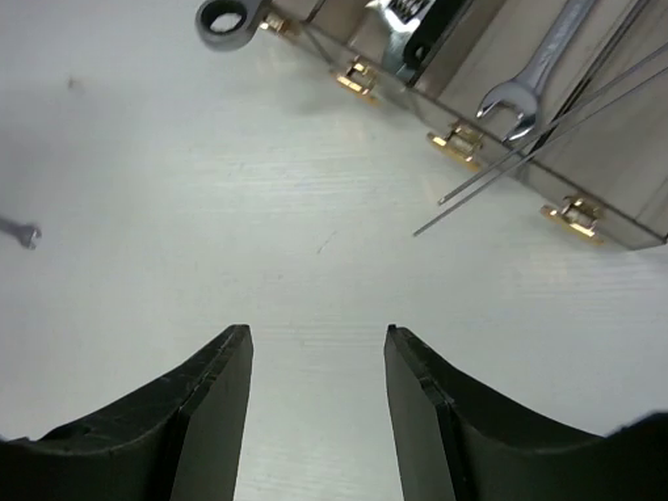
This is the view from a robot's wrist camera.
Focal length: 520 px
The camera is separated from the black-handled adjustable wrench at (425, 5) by 13.3 inches.
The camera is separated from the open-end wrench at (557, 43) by 13.2 inches.
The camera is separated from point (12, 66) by 18.3 inches.
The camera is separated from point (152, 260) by 16.2 inches.
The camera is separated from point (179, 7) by 16.5 inches.
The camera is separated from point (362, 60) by 12.3 inches.
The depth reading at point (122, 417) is 3.1 inches.
